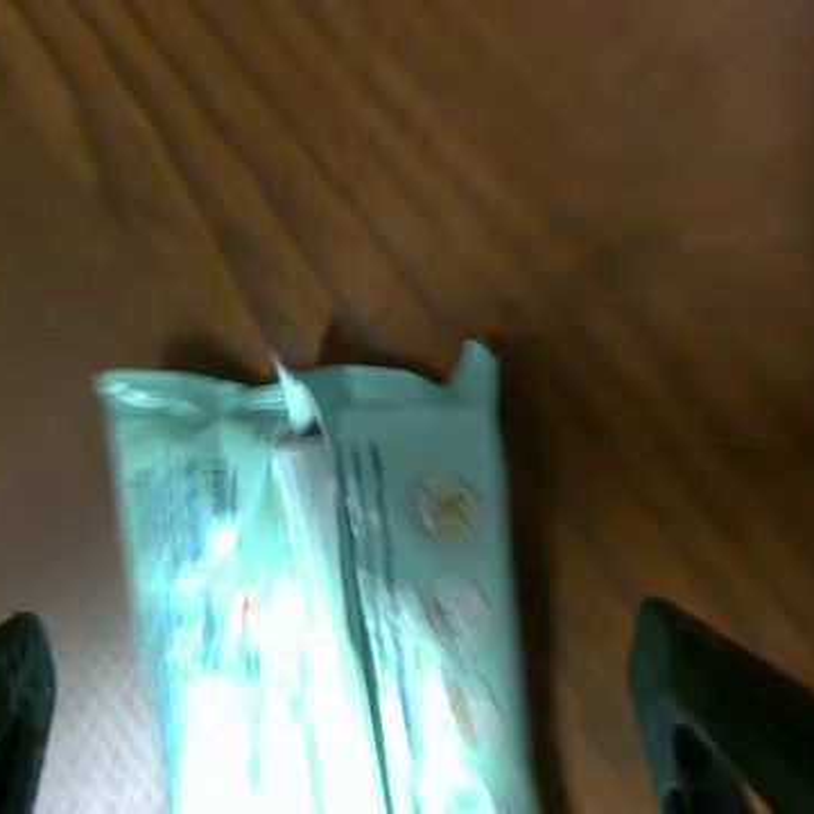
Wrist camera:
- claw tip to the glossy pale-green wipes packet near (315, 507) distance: 5 centimeters
